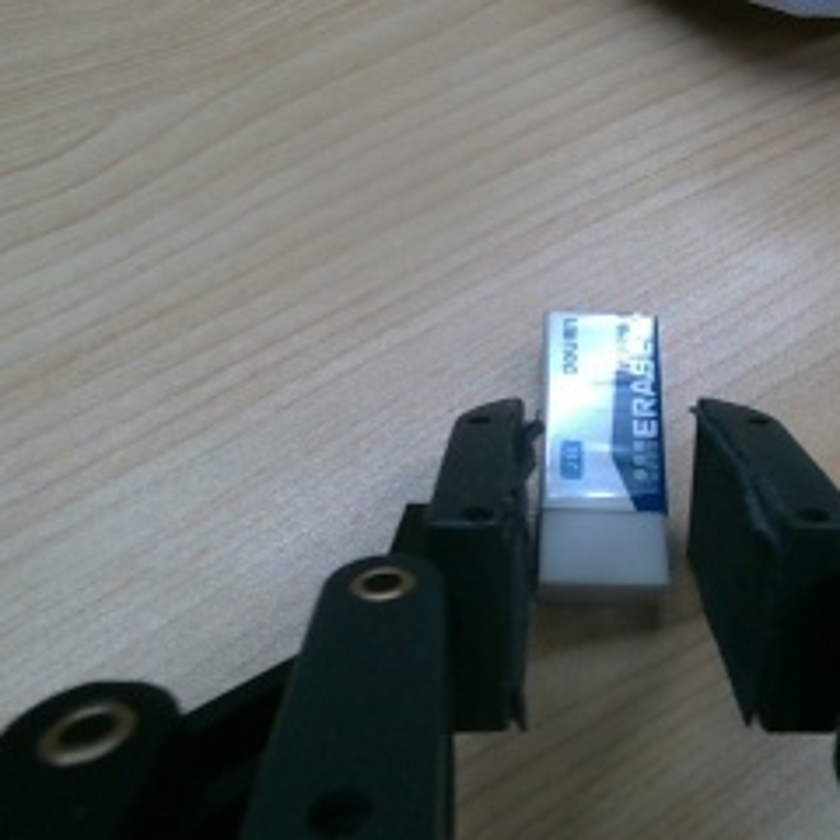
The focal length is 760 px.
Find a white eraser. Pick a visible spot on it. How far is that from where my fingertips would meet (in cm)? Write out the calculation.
Where the fingertips would meet: pixel (600, 470), depth: about 11.4 cm
White eraser: pixel (603, 498), depth: about 9.1 cm
Ahead = object depth - fingertip depth = 9.1 - 11.4 = -2.3 cm
Right of the fingertips: about -0.1 cm
Down from the fingertips: about 0.2 cm
Distance = sqrt(ahead^2 + right^2 + down^2) = sqrt((-2.3)^2 + (-0.1)^2 + 0.2^2) = 2.3 cm
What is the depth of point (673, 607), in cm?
10.7
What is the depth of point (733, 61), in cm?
16.4
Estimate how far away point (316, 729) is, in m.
0.052
